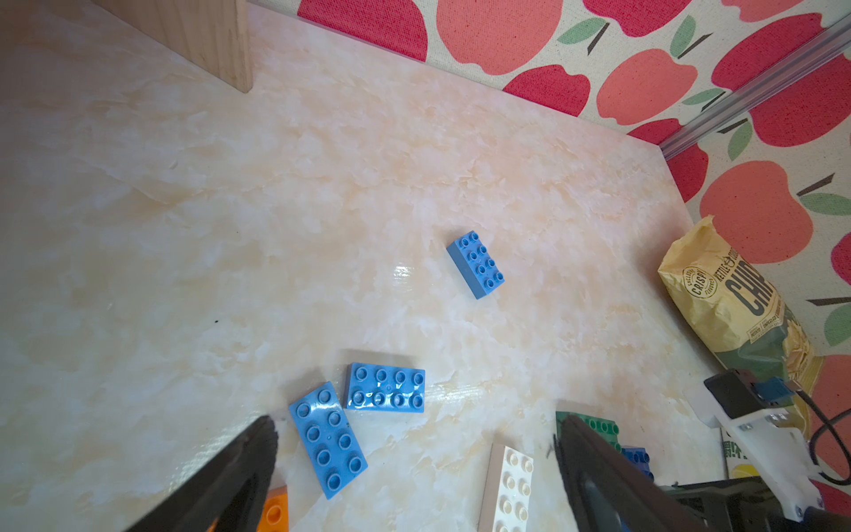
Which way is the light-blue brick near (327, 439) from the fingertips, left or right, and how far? Left: 7 centimetres.
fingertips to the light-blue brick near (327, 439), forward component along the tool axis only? 7 centimetres.
